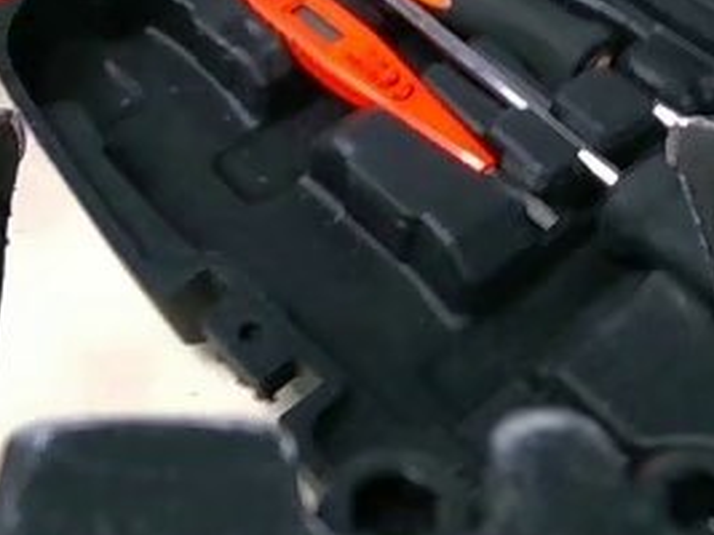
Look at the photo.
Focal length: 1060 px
### is the spot at column 704, row 9 nearer to camera compared to the spot at column 215, row 480
(Y/N)
N

### How much distance separates the camera from the spot at column 188, row 287?
The depth is 0.219 m.

### Let me know the depth of the spot at column 611, row 17.
Roughly 0.257 m.

### What's the length of the vector from the spot at column 490, row 228 to the spot at column 250, row 375?
Roughly 0.059 m.

### Is the separation between the spot at column 250, row 375 and the camera under 0.14 m? (Y/N)
N

